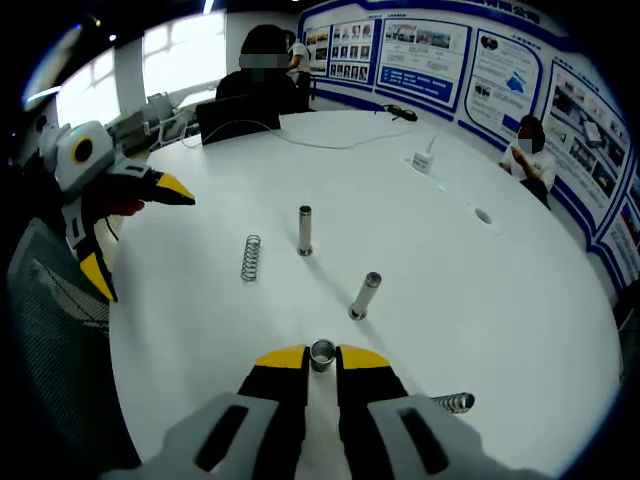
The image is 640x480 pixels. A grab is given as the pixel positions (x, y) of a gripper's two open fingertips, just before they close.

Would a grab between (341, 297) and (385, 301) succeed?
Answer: Yes

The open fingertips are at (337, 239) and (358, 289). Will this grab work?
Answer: No

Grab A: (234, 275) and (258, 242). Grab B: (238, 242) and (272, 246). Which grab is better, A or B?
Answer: B

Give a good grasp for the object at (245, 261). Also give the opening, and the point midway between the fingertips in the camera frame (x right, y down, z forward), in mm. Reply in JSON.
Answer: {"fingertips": [[235, 255], [267, 256]], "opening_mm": 36, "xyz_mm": [-76, 10, 214]}

